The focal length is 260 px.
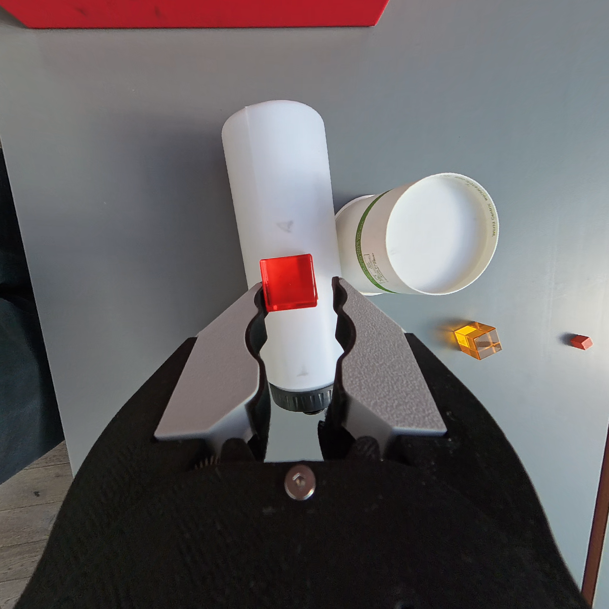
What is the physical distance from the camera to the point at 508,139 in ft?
0.769

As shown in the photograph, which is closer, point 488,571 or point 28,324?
point 488,571

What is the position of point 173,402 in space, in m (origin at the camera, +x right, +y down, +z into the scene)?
(-0.036, 0.027, 0.070)

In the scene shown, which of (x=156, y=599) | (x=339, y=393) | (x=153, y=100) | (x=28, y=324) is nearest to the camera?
(x=156, y=599)

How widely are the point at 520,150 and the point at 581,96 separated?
0.234 feet

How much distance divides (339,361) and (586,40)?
374 millimetres

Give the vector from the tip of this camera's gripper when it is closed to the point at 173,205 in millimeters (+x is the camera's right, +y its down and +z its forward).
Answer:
(-111, -72, 65)

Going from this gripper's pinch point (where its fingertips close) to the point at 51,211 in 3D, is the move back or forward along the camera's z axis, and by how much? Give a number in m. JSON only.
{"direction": "forward", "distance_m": 0.057}

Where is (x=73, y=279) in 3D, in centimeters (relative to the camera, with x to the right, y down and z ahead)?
(-19.9, -2.2, 22.0)

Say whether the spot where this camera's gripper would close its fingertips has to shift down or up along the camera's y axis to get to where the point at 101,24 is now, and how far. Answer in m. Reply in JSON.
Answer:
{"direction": "up", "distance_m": 0.193}

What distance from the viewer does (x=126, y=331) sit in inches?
9.11

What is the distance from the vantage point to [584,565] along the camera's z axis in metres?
0.326

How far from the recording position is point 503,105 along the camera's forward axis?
229 mm

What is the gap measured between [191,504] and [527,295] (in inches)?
13.07

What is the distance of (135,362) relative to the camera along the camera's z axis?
0.775ft

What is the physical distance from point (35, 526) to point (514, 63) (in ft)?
6.217

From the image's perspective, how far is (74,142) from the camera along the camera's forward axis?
0.670 ft

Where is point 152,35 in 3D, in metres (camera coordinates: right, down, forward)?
(-0.118, -0.207, 0.197)

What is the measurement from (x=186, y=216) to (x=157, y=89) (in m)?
0.098

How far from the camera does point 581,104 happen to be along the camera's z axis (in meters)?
0.235

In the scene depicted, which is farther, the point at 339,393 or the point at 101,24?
the point at 101,24

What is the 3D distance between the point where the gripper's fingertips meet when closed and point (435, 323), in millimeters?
173

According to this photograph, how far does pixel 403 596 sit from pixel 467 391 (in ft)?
0.167

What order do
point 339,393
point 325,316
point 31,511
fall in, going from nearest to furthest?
point 339,393
point 325,316
point 31,511

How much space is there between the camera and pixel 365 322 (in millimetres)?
100

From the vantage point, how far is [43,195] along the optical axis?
0.682 feet
